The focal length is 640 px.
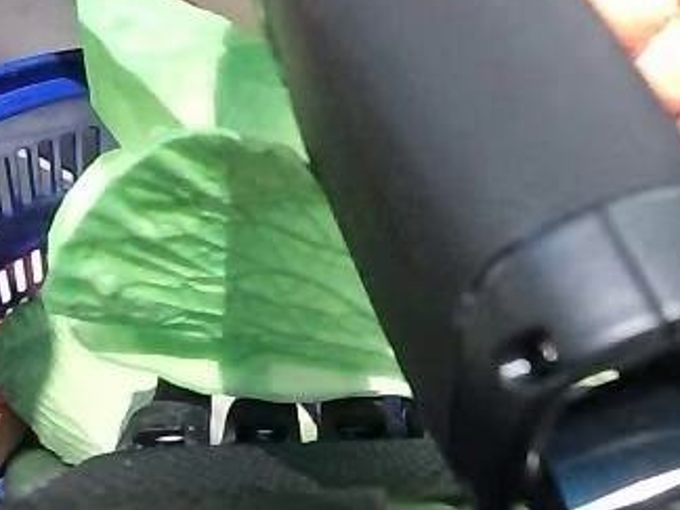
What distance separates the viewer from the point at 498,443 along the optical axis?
5.5cm

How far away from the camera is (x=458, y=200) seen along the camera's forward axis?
2.16 inches

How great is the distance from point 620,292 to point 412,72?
1.10 inches

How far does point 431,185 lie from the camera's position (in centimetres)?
5.7

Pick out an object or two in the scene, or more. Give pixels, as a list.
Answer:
- green leaves (215,252)

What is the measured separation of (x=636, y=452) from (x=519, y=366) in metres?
0.01

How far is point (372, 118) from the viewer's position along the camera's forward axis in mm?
63

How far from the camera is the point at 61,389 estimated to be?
1.412ft

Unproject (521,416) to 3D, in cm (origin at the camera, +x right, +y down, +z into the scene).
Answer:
(1.5, 1.3, 5.3)

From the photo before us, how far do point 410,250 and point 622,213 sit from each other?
0.059 ft

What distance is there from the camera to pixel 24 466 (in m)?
0.46

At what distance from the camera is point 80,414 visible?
43.0 centimetres

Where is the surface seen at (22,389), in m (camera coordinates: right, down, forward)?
(-0.219, 0.093, 0.434)

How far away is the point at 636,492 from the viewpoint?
0.05 m
